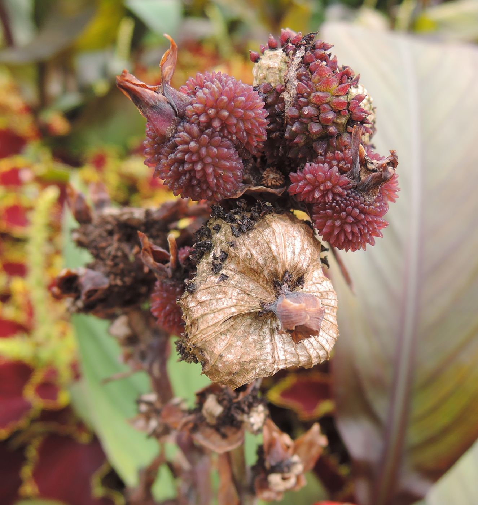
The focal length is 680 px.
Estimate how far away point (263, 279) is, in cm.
11.3
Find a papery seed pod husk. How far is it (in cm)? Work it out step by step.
Location: (249, 297)
Endpoints: (228, 385), (285, 213)
Apparent size = sqrt((285 - 228)**2 + (385 - 213)**2) = 181 px
True size ~ 3.0 cm
Depth = focal length * true size / apparent size = 680 * 3.0 / 181 = 11.3 cm
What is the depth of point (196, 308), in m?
0.111
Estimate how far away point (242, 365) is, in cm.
11.0
